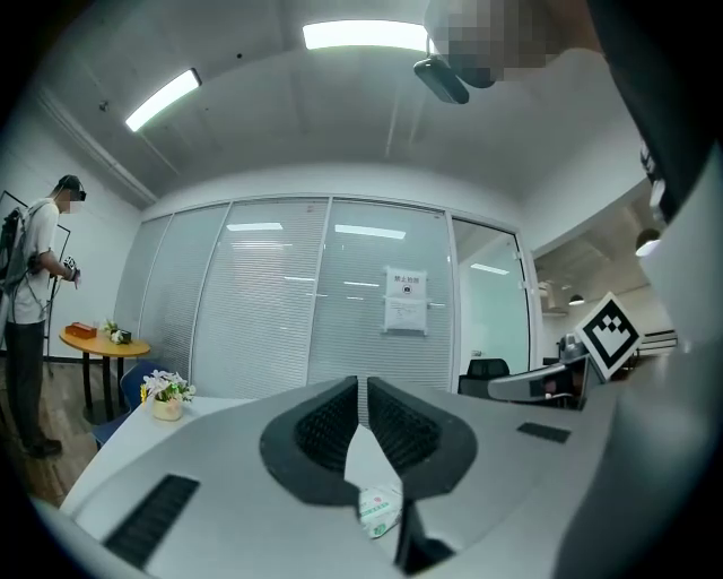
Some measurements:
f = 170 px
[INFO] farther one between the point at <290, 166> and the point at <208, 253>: point at <290, 166>
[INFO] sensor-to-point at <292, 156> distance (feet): 5.6
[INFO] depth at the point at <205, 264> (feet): 4.4
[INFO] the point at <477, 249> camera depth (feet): 5.0
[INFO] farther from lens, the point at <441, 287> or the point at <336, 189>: point at <336, 189>
